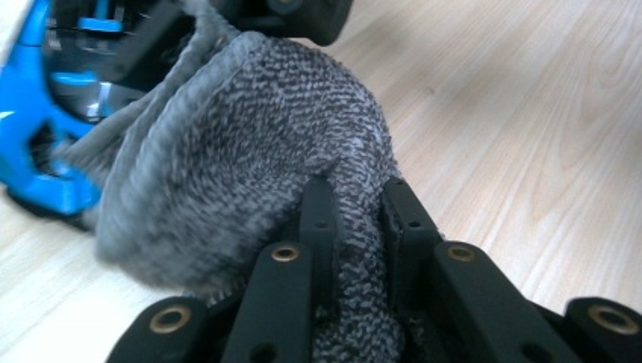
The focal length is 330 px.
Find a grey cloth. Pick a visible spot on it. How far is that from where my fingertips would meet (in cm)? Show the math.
Where the fingertips would meet: pixel (349, 203), depth ≈ 11.4 cm
Grey cloth: pixel (259, 118), depth ≈ 7.9 cm
Ahead = object depth - fingertip depth = 7.9 - 11.4 = -3.5 cm
Right of the fingertips ≈ -2.4 cm
Down from the fingertips ≈ -2.3 cm
Total distance = √(ahead² + right² + down²) = √((-3.5)² + (-2.4)² + (-2.3)²) = 4.8 cm
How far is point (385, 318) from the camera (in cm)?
7.5
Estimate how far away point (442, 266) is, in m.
0.064
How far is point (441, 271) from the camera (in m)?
0.064
